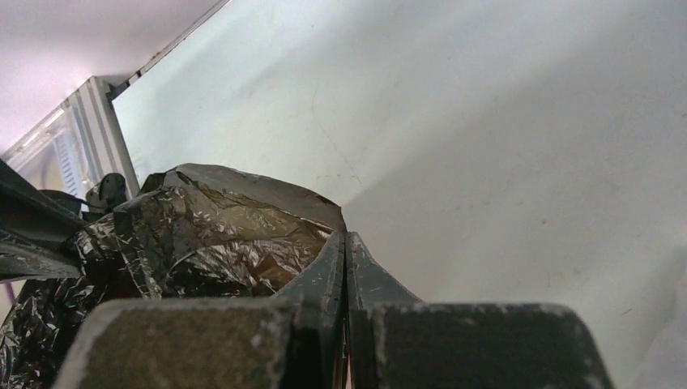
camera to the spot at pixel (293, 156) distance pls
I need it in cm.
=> 46.1 centimeters.
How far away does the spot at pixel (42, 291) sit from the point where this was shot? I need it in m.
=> 0.232 meters.
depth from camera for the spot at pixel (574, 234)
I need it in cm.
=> 33.8 centimeters.
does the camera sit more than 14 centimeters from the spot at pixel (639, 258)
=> Yes.
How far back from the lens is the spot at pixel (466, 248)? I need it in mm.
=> 371 millimeters.
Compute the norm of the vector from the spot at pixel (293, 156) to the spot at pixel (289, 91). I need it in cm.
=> 9.5 centimeters.
